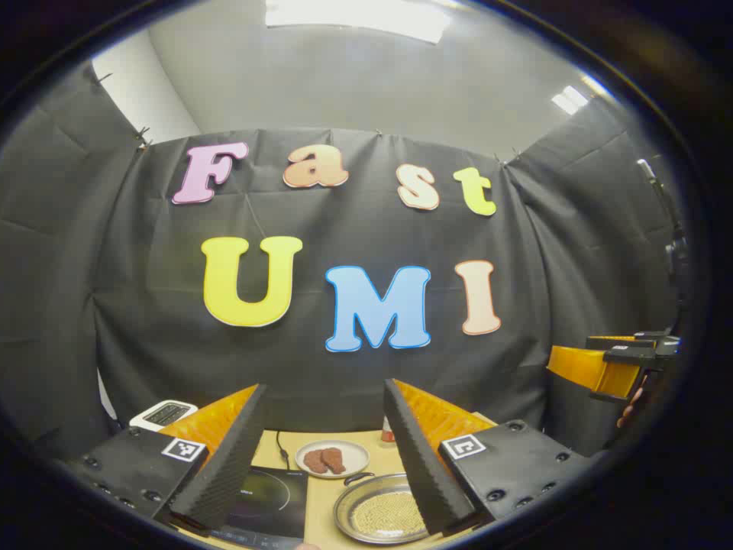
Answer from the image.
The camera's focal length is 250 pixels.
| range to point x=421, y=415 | 10.5 cm. |
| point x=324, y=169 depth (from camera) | 89.0 cm. |
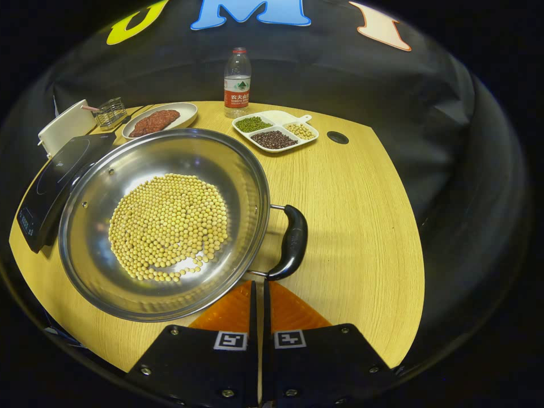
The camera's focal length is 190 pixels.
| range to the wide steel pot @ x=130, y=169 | 21.3 cm. |
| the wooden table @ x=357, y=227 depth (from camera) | 24.0 cm. |
